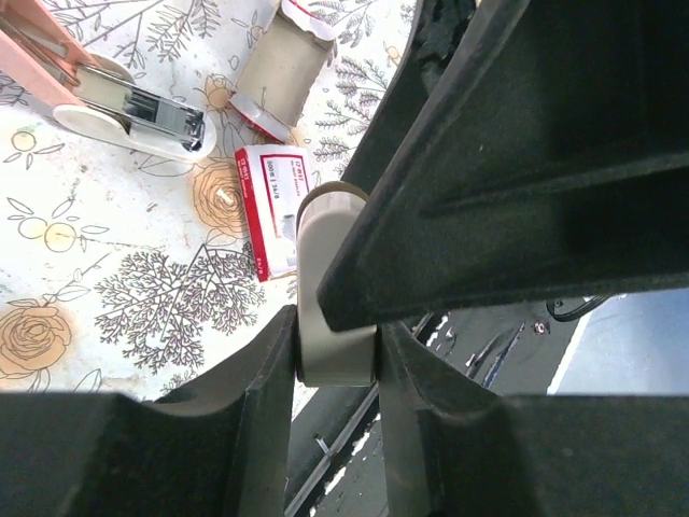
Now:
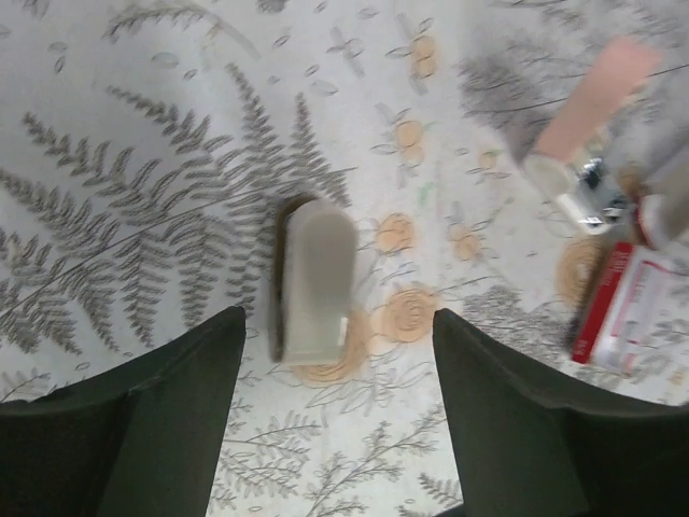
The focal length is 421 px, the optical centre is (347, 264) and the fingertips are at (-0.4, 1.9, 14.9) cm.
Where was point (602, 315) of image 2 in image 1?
[258, 225]
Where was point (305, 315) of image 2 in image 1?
out of view
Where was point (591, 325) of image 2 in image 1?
[256, 240]
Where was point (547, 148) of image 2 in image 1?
[47, 99]
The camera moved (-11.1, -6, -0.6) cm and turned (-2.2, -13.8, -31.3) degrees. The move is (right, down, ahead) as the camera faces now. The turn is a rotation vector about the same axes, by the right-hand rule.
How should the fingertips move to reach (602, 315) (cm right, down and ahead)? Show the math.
In image 1: (258, 225)
Lens distortion: small
Without the rotation = (258, 225) rotated by (2.2, 13.8, 31.3) degrees = (393, 197)
Disparity in x = 393 − 602 = -209 px
Pixels from centre = 393 − 347 = 46 px
Depth = (focal length × move right − pixels from centre × move ahead) / disparity = (421 × (-11.1) − 46 × (-0.6)) / (-209) = (-4673.1 − (-27.6)) / (-209) = -4645.5 / (-209) = 22.2 cm
Right of the camera ≈ 13.7 cm
Down from the camera ≈ 2.7 cm
Offset = (right, down, depth) − fingertips = (13.7, 2.7, 22.2) − (-0.4, 1.9, 14.9) = (14.1, 0.8, 7.3) cm
Would the fingertips close on that exact spot? no
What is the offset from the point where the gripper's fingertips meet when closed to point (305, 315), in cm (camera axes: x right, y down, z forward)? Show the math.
In image 1: out of view, so can't triangulate
Depth ≈ 14.5 cm
Right of the camera = (x − centre x) × depth / focal length = (305 − 347) × 14.5 / 421 = -1.4 cm
Down from the camera = (y − centre y) × depth / focal length = (315 − 264) × 14.5 / 421 = 1.8 cm
Offset = (right, down, depth) − fingertips = (-1.4, 1.8, 14.5) − (-0.4, 1.9, 14.9) = (-1.0, -0.1, -0.4) cm
Would the fingertips close on that exact spot? yes
